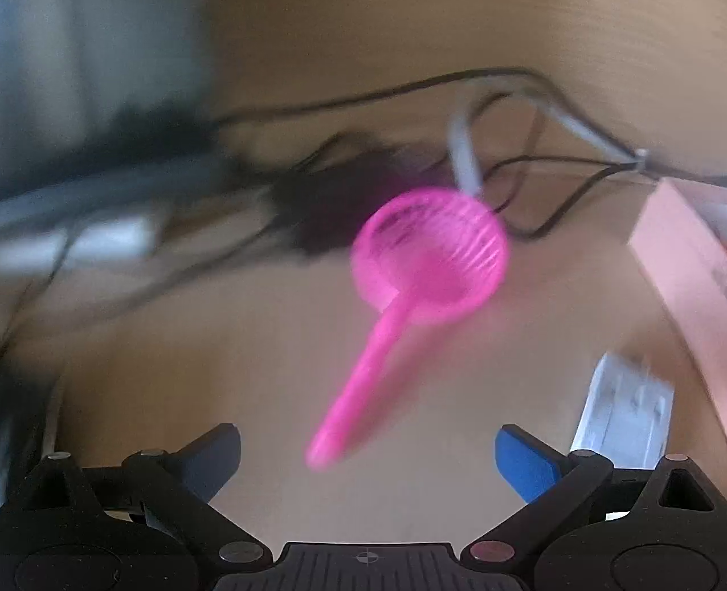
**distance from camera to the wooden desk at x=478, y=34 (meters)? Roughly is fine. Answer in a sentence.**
The z-distance from the camera to the wooden desk at x=478, y=34 is 0.26 m.

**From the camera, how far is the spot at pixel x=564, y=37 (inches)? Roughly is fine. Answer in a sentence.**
Along the camera's viewing axis, the spot at pixel x=564, y=37 is 10 in out.

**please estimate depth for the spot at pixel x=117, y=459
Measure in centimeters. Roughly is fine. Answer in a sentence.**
The camera is separated from the spot at pixel x=117, y=459 by 18 cm.

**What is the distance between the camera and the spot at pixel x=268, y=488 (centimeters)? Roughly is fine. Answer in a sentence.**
The spot at pixel x=268, y=488 sits 17 cm from the camera.

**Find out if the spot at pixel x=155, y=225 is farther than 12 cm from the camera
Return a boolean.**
true

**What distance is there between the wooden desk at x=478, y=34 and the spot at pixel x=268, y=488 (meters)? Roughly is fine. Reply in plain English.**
Straight-line distance, the wooden desk at x=478, y=34 to the spot at pixel x=268, y=488: 0.32 m.

